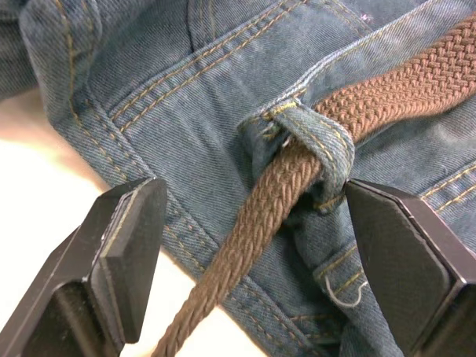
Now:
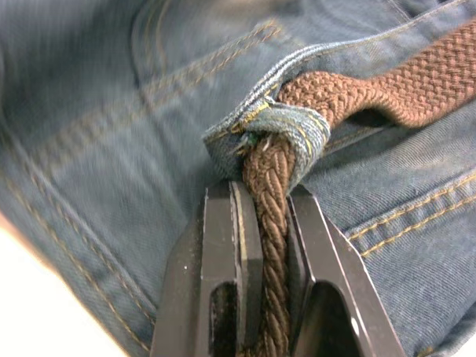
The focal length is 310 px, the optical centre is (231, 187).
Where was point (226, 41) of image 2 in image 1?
[273, 3]
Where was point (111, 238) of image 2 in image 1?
[177, 188]
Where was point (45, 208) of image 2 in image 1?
[124, 162]
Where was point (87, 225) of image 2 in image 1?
[157, 176]
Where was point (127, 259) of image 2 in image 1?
[190, 205]
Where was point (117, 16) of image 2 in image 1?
out of view
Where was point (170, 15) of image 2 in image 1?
out of view
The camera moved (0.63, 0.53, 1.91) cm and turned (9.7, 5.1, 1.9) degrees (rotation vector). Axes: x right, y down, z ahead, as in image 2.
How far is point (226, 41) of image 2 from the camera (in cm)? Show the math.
Same point in image 1: (273, 3)
Lens distortion: small
Corrected for the turn = (273, 3) rotated by (-9.7, -5.1, -1.9) degrees = (238, 68)
Shift in y = 68 - 41 = 27 px
Pixels from centre = 68 - 187 = -119 px
Depth = (focal length * move down - pixels from centre * move ahead) / shift = (310 * 0.53 - (-119) * 1.91) / 27 = (164.3 - (-227.29)) / 27 = 391.59 / 27 = 14.5 cm
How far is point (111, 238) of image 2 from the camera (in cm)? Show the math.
Same point in image 1: (177, 188)
Lens distortion: small
Corrected for the turn = (177, 188) rotated by (-9.7, -5.1, -1.9) degrees = (148, 244)
Shift in x = 148 - 111 = 37 px
Pixels from centre = 148 - 231 = -83 px
Depth = (focal length * move right - pixels from centre * move ahead) / shift = (310 * 0.63 - (-83) * 1.91) / 37 = (195.3 - (-158.53)) / 37 = 353.83 / 37 = 9.6 cm
